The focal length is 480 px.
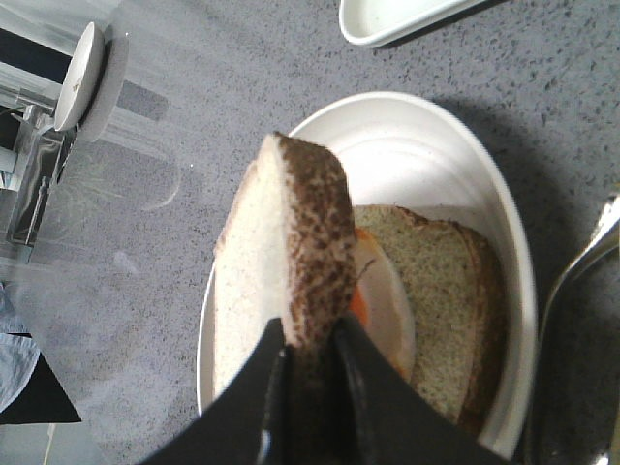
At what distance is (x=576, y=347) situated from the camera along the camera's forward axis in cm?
14.5

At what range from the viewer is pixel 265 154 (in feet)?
0.465

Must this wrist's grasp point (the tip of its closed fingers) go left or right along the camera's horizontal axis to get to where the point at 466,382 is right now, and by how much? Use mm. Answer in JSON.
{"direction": "right", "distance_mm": 47}

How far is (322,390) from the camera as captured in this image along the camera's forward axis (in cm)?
9.6

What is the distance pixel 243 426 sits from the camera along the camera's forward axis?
0.229 ft

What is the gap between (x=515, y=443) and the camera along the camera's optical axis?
0.143 meters

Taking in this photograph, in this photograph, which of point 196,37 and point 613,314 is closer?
point 613,314

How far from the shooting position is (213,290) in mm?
279

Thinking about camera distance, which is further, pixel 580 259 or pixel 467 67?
pixel 467 67

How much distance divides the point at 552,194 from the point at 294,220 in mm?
108

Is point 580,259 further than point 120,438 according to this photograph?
No

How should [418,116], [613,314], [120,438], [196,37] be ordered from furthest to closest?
[196,37] → [120,438] → [418,116] → [613,314]

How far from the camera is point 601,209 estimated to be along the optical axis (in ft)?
0.499

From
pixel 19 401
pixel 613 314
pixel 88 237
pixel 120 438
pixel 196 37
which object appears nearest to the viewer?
pixel 613 314

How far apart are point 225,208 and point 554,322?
0.247m

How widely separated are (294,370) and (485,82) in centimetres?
15.7

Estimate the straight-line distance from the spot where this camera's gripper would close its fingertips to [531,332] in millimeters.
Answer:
60

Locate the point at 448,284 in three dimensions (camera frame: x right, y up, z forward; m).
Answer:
(0.048, -0.021, 0.162)

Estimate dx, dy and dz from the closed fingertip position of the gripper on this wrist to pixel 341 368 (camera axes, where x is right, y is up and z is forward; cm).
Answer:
(0.4, 0.4, -2.5)

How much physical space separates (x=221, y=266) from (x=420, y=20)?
5.74 inches

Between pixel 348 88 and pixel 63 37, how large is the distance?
1.052 meters

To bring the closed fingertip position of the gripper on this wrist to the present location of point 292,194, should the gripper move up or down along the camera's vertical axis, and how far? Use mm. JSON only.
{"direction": "up", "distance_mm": 38}

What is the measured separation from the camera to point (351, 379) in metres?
0.084

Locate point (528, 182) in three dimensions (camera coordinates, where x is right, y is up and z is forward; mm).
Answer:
(80, 14, 173)

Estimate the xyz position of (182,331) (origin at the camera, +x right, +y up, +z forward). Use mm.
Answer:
(-91, -81, 349)

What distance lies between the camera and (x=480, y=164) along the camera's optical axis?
0.517ft

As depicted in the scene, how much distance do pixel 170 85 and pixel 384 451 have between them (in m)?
0.534
